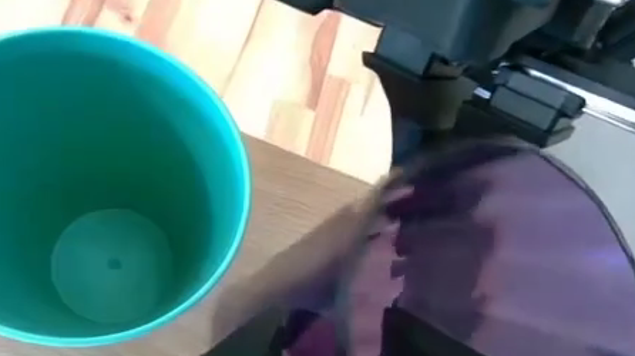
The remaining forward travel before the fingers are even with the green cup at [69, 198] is 9.3 centimetres.
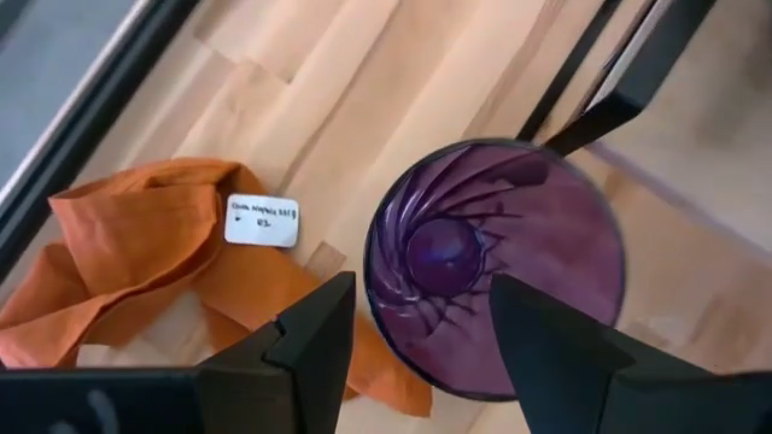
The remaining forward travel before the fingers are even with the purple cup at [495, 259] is 3.4 centimetres.
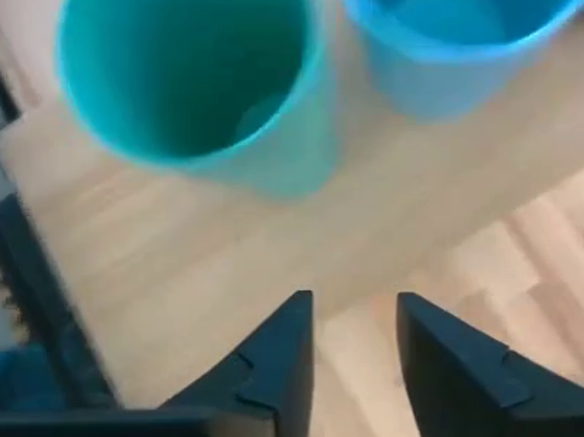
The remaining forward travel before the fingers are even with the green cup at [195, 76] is 10.6 centimetres.
